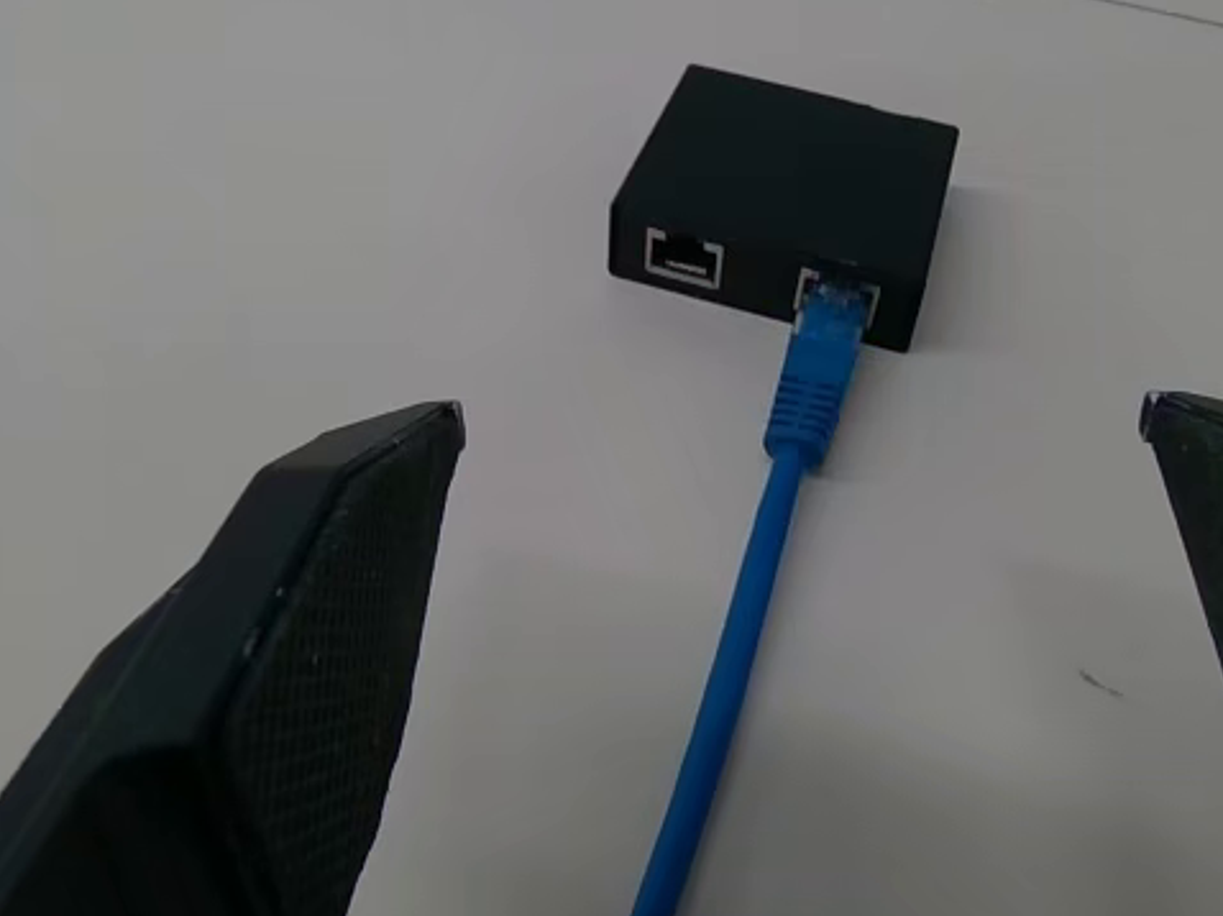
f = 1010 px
- Hey, how wide's the small black box seen at column 763, row 188?
- Around 52 mm, I'd say.
